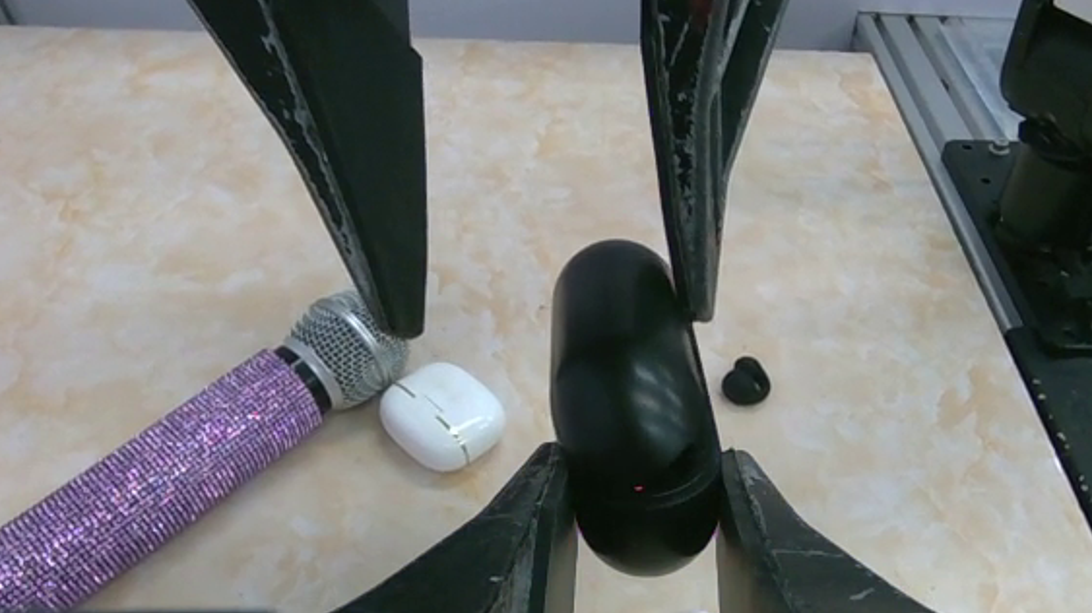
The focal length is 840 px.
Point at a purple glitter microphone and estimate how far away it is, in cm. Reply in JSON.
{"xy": [33, 569], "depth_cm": 29.2}
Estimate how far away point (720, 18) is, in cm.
12.4
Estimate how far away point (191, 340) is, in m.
0.419
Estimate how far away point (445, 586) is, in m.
0.088
